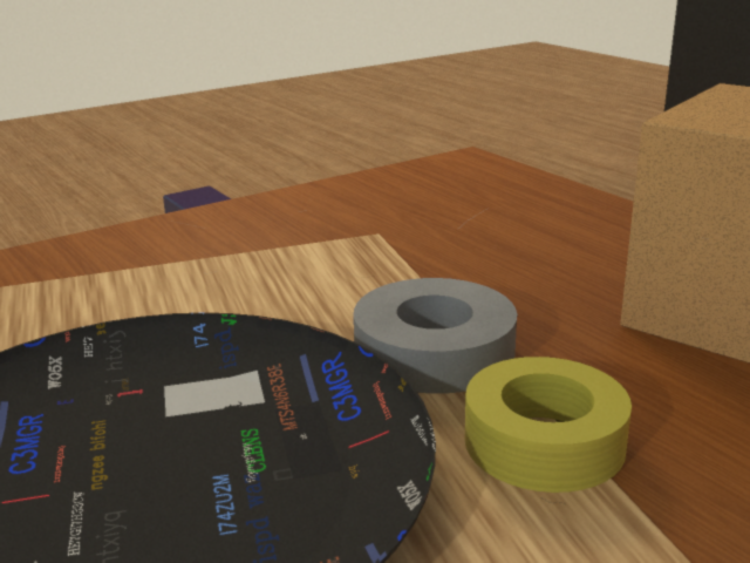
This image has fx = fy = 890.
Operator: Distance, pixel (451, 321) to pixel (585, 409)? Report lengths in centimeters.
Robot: 8.7 cm
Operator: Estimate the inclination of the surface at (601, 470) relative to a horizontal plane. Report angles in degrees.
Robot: 90°
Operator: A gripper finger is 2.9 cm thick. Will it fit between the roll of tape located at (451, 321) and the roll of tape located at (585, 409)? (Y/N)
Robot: N
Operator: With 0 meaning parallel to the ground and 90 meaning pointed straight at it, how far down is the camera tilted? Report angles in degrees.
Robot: 25°
